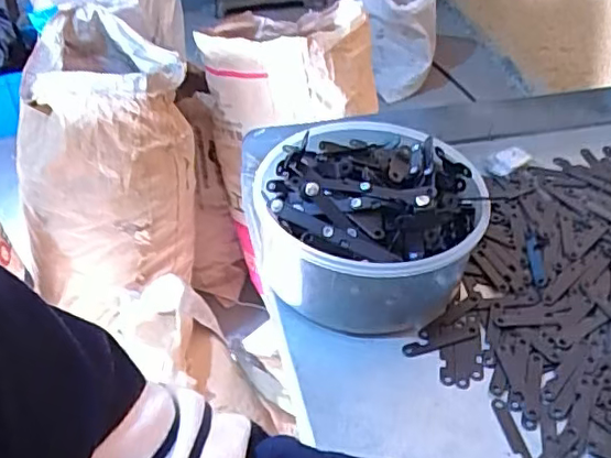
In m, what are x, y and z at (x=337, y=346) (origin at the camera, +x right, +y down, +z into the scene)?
(0.020, 0.075, 0.412)

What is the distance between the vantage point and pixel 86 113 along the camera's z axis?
1.029 metres

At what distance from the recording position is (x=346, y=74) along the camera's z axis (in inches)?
49.08

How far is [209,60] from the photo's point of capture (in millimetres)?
1269

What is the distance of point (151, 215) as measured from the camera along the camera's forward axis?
1.172m

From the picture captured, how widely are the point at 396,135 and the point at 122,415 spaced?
11.65 inches

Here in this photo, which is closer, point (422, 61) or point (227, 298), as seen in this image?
point (227, 298)

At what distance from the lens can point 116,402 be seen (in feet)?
0.841

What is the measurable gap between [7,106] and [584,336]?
197.3cm

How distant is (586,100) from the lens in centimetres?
59.7

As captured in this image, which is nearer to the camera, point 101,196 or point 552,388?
point 552,388

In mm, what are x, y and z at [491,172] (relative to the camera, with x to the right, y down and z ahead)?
(156, -48, 550)

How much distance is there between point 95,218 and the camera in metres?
1.107

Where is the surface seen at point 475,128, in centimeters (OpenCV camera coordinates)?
(15.3, -9.1, 59.5)

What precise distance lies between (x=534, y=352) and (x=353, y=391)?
11.7cm

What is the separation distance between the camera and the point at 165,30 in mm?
1577

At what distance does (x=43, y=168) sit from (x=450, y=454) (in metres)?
0.897

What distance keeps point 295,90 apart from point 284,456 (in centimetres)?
97.8

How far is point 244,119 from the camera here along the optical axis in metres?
1.287

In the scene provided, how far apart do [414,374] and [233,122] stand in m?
0.988

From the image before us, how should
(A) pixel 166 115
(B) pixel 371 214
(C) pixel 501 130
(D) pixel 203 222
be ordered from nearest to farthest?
1. (B) pixel 371 214
2. (C) pixel 501 130
3. (A) pixel 166 115
4. (D) pixel 203 222

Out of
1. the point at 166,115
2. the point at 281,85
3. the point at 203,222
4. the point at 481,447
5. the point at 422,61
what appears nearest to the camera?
the point at 481,447

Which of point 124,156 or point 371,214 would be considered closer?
point 371,214
